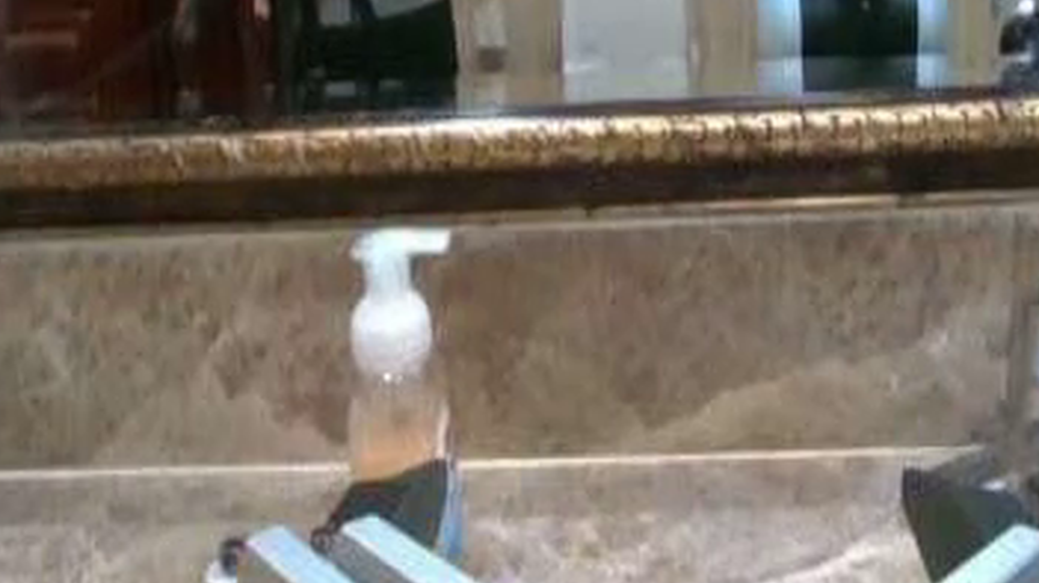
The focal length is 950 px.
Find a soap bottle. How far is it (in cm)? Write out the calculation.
Position in the image: (401, 412)
Endpoints: (355, 396), (446, 392)
Apparent size = sqrt((446 - 355)^2 + (396 - 392)^2) = 91 px
True size ≈ 4.5 cm
Distance from the camera = focal length * true size / apparent size = 950 * 4.5 / 91 = 47.0 cm
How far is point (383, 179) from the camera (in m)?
0.56
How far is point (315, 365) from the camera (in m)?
0.59
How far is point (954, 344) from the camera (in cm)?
56.8
